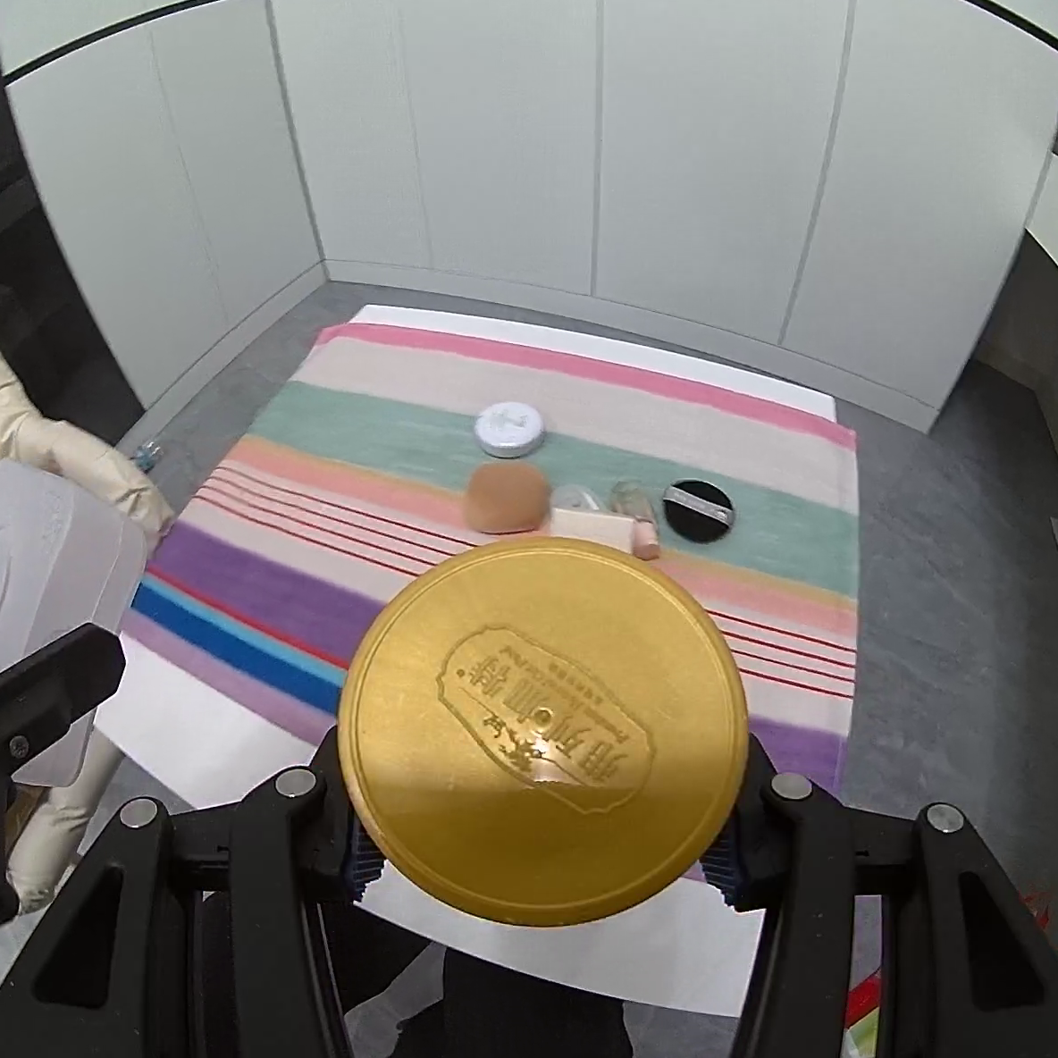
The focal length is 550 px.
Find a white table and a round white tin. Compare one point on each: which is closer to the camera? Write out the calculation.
White table: at (624, 956), depth ~ 24.4 cm
Round white tin: at (510, 429), depth ~ 45.3 cm
Depths: 24.4 < 45.3
Closer: white table
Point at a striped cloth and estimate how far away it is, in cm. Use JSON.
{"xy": [444, 393], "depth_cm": 50.7}
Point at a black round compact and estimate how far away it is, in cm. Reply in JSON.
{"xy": [699, 511], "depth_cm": 40.2}
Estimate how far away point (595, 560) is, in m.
0.08
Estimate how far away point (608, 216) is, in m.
1.09
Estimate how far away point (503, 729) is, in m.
0.07
